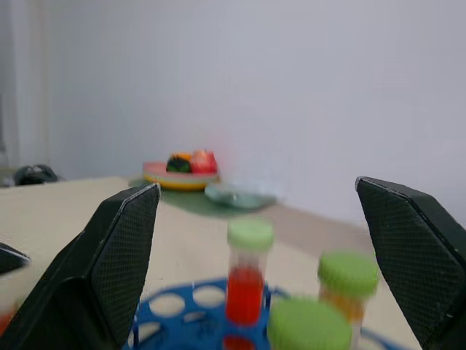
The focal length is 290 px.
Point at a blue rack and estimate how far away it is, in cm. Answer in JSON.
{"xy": [199, 327], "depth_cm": 20.7}
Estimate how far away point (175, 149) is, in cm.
84.7
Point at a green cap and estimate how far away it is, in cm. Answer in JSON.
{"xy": [303, 324], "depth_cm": 11.3}
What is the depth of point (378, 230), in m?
0.086
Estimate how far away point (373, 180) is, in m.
0.090
